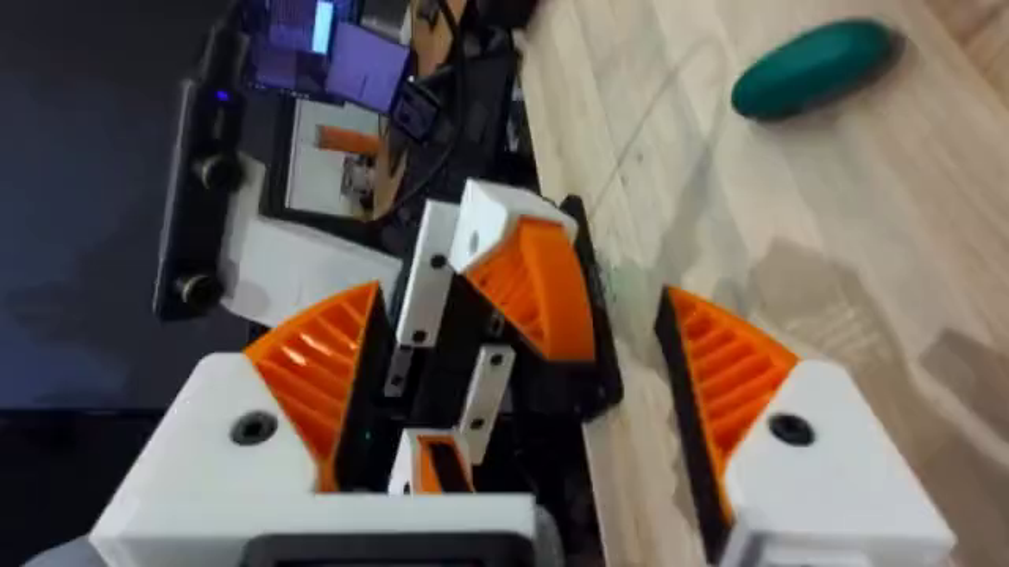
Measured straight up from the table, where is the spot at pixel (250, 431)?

~0.258 m

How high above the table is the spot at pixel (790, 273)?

~0.000 m

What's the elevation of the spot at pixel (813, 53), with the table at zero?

~0.028 m

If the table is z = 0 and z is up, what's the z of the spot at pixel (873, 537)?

~0.182 m

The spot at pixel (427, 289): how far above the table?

~0.188 m

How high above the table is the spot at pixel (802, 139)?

~0.000 m

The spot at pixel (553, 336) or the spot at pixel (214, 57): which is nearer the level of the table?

The spot at pixel (553, 336)

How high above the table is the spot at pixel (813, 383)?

~0.167 m

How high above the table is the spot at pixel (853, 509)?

~0.181 m

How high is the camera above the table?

~0.259 m

